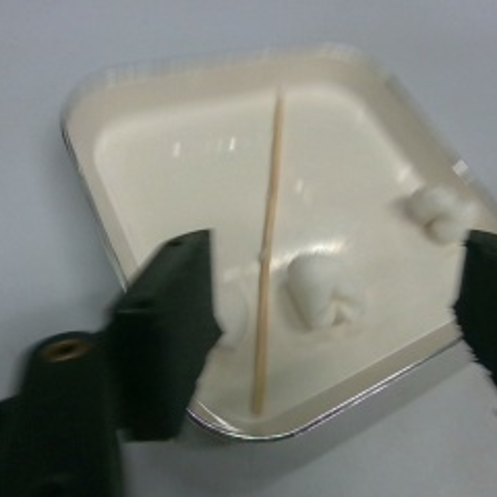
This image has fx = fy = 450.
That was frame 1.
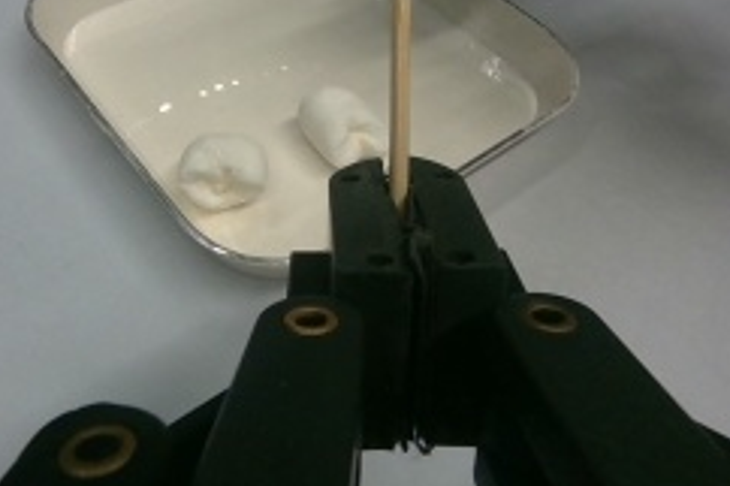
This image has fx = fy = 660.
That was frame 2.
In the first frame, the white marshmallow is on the right.
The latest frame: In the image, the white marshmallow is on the left.
